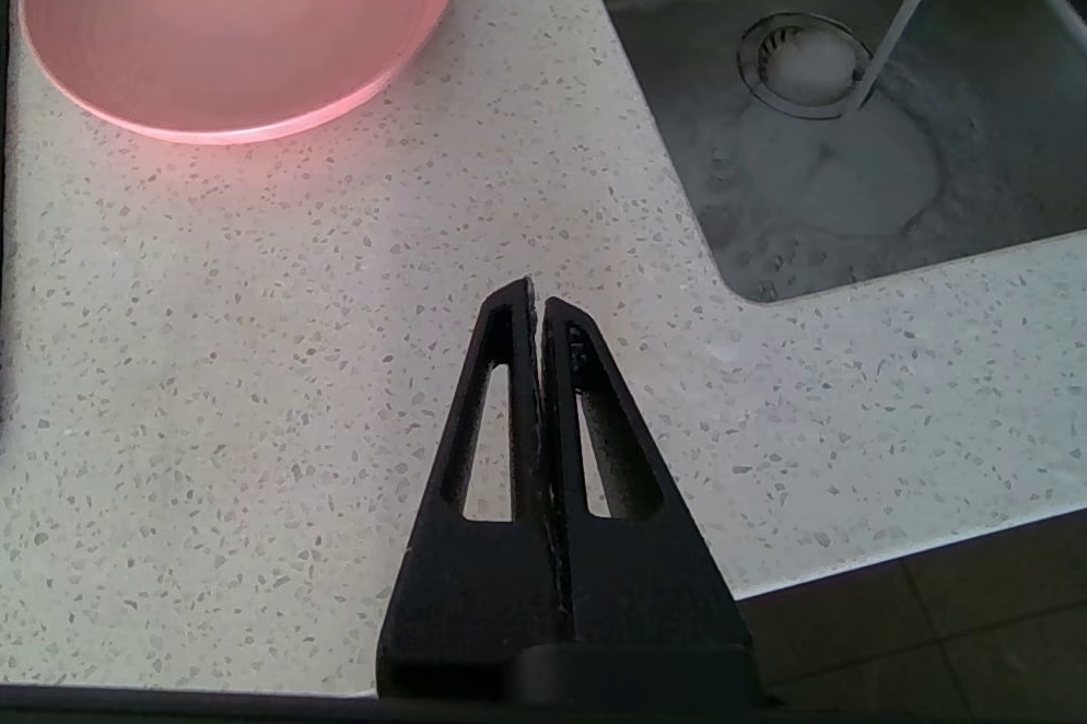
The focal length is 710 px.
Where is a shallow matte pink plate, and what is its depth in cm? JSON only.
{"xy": [231, 24], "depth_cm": 34.6}
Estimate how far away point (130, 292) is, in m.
0.287
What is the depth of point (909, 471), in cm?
25.3
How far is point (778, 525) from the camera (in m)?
0.248
